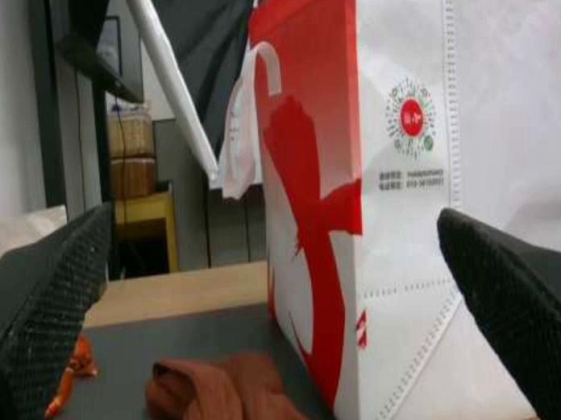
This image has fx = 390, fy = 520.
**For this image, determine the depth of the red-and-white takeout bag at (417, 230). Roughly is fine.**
around 30 cm

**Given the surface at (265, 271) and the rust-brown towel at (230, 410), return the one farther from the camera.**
the surface at (265, 271)

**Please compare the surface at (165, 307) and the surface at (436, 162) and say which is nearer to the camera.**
the surface at (436, 162)

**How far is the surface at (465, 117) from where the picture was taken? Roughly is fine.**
around 31 cm

